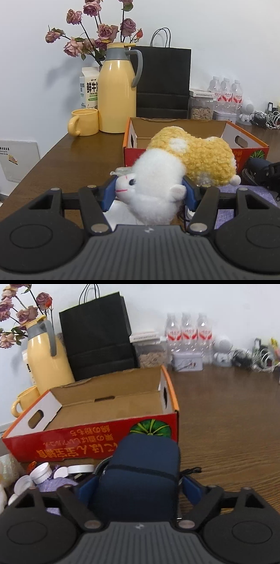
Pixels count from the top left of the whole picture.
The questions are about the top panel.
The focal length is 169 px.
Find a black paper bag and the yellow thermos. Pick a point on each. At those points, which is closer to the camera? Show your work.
Black paper bag: pixel (164, 81), depth ≈ 66.8 cm
Yellow thermos: pixel (117, 94), depth ≈ 53.0 cm
Comparison: 53.0 < 66.8
Closer: yellow thermos
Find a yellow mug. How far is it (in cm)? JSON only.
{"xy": [84, 121], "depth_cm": 52.3}
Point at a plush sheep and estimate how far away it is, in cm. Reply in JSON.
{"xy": [195, 153], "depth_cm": 15.5}
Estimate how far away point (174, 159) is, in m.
0.15
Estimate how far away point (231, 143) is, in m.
0.48
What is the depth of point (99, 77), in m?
0.53
